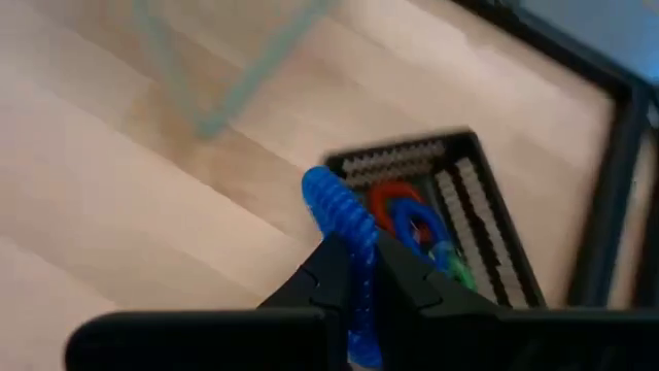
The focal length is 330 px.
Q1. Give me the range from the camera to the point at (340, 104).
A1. Around 11.1 in.

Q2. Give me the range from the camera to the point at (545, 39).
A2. Around 13.2 in.

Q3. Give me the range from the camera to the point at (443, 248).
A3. Around 9.2 in.

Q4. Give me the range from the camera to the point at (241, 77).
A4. Around 10.7 in.

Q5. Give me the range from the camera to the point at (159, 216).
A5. Around 9.0 in.

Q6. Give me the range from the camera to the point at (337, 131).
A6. Around 10.8 in.

